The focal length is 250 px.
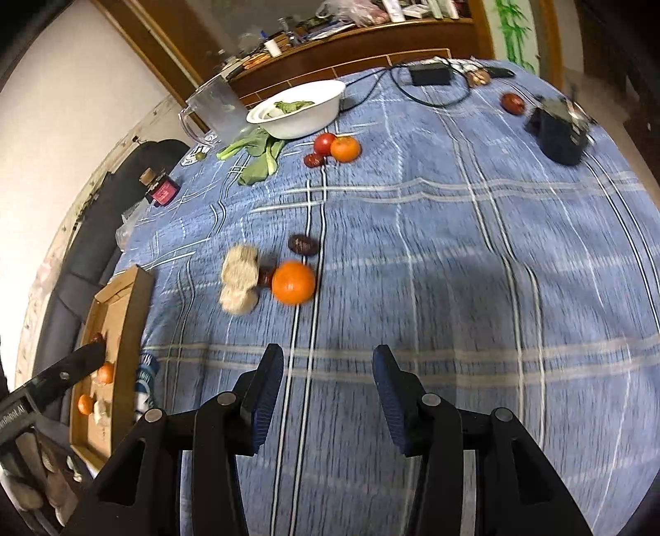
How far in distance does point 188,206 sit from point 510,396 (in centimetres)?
48.9

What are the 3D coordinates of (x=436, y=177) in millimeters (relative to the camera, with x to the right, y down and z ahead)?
(97, -95, 195)

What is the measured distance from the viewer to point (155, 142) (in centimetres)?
100.1

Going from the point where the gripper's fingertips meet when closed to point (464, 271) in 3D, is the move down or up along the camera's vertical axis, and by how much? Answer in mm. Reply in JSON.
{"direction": "up", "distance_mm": 45}

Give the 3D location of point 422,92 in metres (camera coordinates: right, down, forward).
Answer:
(0.149, -0.296, 0.287)

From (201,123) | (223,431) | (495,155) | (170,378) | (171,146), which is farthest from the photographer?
(201,123)

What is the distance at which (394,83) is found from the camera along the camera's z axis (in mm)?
322

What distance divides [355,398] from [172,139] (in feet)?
5.229

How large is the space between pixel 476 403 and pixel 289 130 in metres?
0.366

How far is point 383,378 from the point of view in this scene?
0.321 ft

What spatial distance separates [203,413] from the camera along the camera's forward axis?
0.219 feet

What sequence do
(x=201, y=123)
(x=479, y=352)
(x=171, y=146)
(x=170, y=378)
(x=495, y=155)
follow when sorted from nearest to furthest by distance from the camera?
(x=479, y=352) < (x=495, y=155) < (x=170, y=378) < (x=171, y=146) < (x=201, y=123)

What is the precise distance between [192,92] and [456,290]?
166.8cm

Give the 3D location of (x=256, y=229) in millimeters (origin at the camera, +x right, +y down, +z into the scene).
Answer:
(-71, -57, 247)

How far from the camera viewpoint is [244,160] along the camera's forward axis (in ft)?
1.198

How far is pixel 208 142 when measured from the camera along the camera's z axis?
513 millimetres

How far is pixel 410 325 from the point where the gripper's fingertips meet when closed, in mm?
60

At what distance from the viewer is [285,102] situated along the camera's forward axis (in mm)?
339

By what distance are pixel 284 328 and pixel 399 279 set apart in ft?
0.308

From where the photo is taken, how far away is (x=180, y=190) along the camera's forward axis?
45.3 cm

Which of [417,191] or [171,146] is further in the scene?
[171,146]

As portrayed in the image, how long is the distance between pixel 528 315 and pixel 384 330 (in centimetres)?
9.7

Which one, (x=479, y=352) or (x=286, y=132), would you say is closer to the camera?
(x=479, y=352)

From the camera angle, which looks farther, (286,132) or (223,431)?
(286,132)

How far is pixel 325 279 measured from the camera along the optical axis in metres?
0.199

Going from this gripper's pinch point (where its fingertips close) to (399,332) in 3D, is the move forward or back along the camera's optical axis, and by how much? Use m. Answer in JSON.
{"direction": "forward", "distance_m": 0.027}

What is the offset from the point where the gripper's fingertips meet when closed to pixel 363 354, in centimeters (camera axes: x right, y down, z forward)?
(2.3, 0.9, 3.1)
